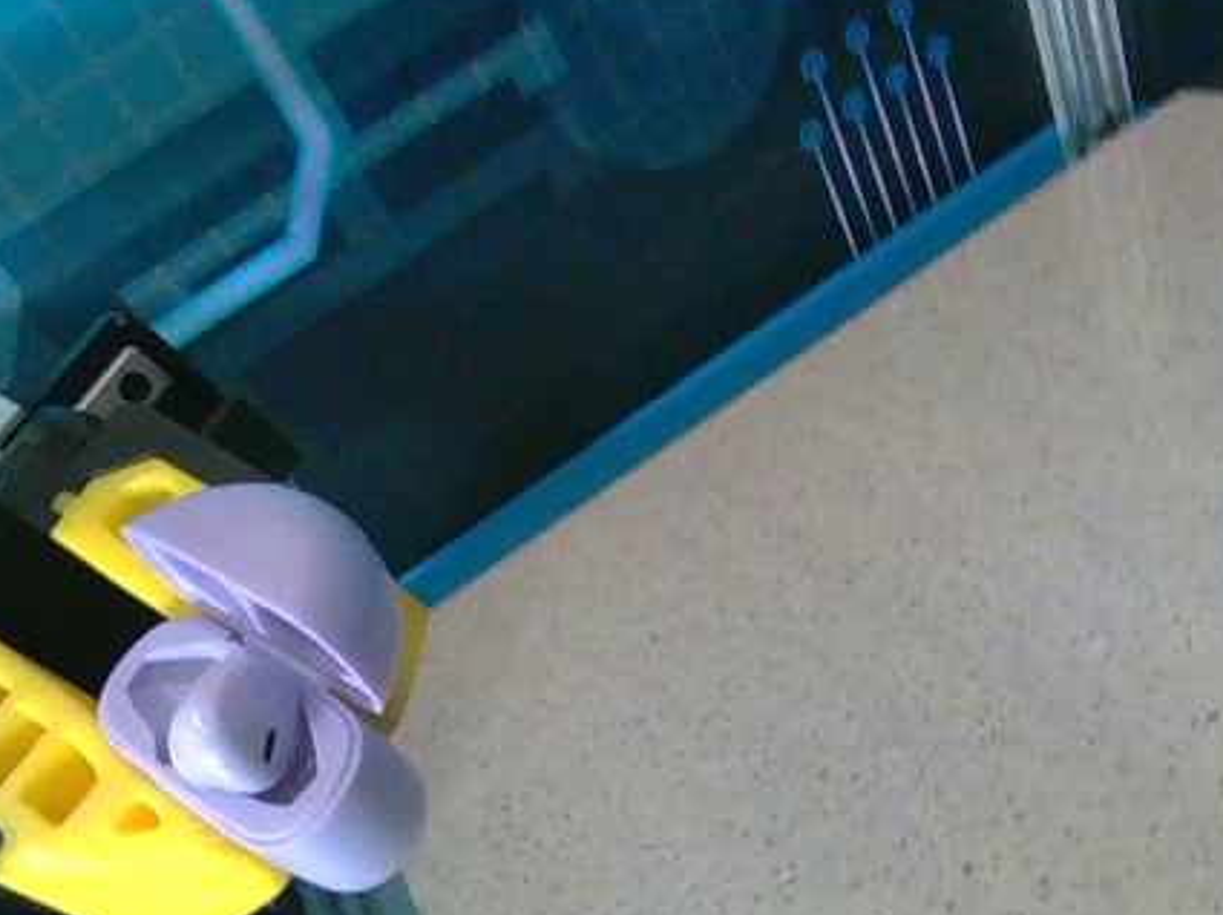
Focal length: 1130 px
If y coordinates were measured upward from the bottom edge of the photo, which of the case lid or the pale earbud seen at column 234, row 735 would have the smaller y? the pale earbud
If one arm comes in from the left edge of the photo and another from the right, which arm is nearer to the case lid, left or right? left
